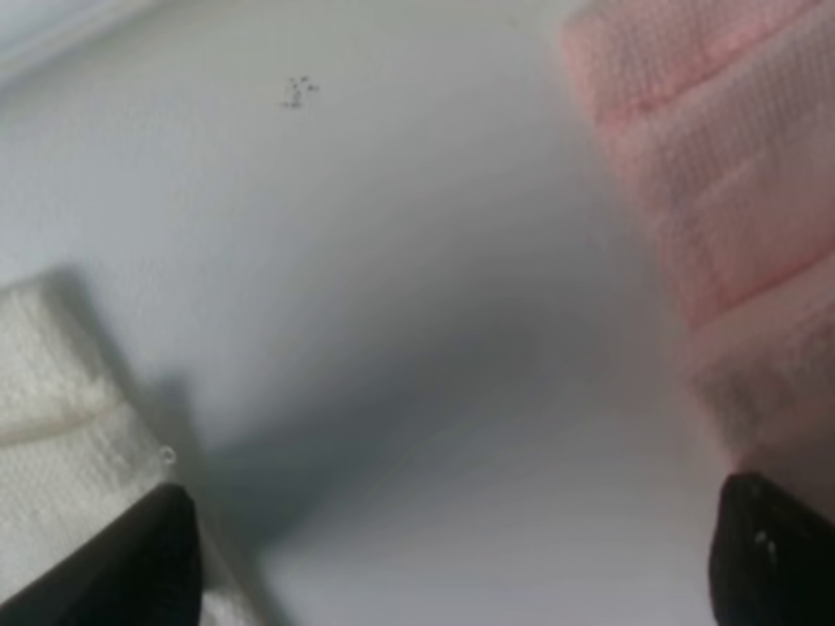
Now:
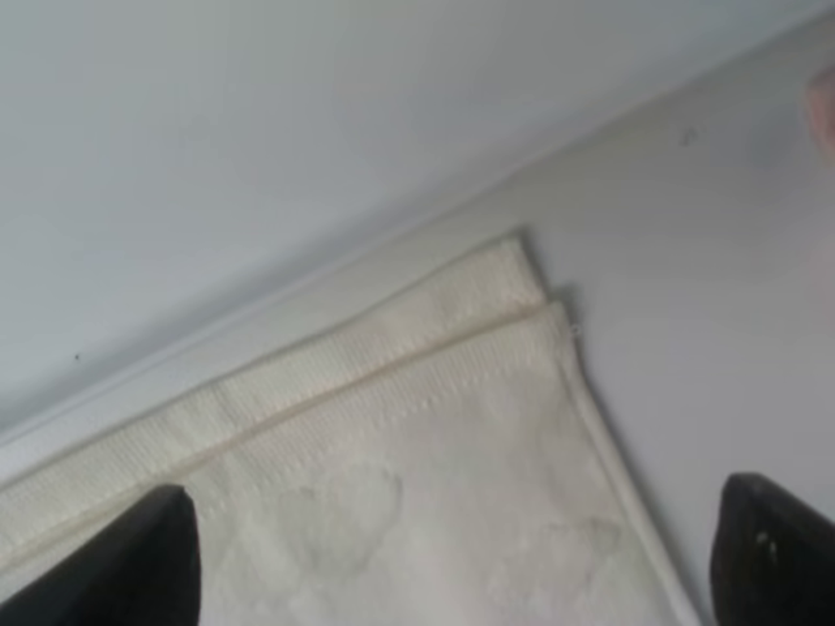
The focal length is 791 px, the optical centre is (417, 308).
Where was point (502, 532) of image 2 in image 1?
out of view
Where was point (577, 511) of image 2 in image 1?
out of view
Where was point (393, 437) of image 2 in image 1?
out of view
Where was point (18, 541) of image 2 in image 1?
out of view
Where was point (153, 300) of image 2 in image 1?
out of view
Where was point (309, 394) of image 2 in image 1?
out of view
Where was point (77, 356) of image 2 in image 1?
out of view
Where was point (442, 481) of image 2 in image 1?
out of view
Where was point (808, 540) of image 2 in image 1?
on the gripper
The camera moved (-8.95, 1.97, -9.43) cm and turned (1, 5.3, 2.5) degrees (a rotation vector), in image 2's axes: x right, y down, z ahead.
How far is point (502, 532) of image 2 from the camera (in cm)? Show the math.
Same point in image 1: out of view, so can't triangulate
Estimated depth: about 21.8 cm
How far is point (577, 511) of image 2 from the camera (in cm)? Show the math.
Same point in image 1: out of view, so can't triangulate
Estimated depth: about 22.2 cm
